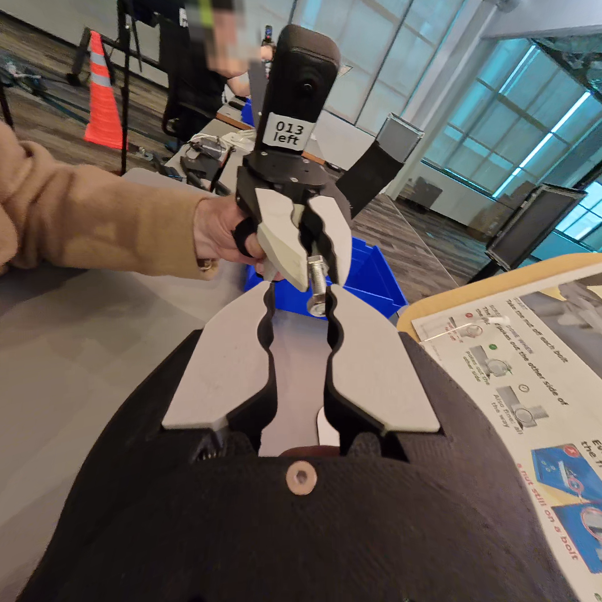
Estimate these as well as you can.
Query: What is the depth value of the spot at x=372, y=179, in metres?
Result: 1.232 metres
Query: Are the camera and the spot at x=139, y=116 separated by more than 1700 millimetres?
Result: yes
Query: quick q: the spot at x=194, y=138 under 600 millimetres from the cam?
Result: no
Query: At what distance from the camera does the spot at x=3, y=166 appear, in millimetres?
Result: 246 millimetres
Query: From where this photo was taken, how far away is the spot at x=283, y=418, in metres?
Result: 0.335 metres
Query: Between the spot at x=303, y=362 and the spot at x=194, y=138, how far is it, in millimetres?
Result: 1232 millimetres
